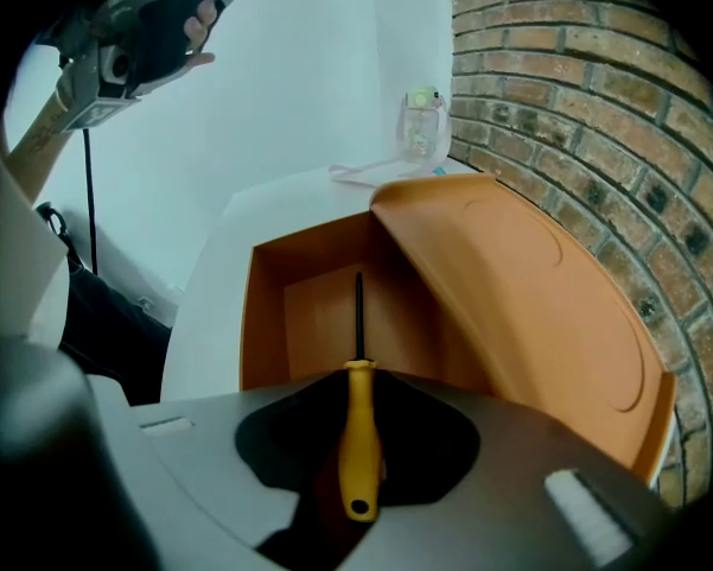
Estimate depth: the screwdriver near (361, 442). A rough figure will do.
It's about 9cm away.
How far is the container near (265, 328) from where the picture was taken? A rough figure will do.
The depth is 11cm.
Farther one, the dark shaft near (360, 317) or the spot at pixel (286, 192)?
That's the spot at pixel (286, 192).
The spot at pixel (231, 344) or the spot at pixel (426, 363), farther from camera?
That's the spot at pixel (231, 344).
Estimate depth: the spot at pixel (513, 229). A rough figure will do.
10cm, roughly.
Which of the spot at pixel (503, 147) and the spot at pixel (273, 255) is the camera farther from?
The spot at pixel (503, 147) is further.
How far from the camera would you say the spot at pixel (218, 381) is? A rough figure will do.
About 12cm from the camera.
